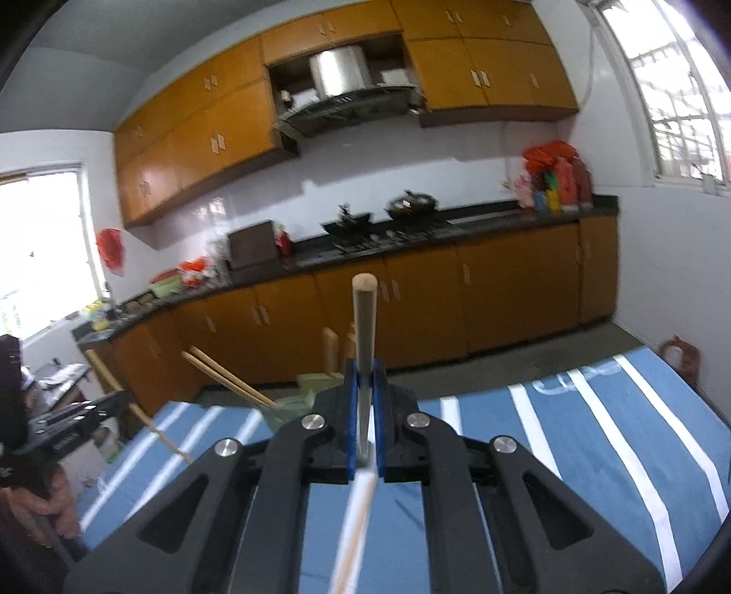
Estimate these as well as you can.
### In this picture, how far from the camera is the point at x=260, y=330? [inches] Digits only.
63.7

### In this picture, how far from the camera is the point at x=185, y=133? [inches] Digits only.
56.6

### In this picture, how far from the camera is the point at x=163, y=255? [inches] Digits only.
85.1

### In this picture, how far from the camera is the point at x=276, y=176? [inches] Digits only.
73.8

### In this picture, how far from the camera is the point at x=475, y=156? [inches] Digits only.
66.8

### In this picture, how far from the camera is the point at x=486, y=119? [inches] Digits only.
61.3

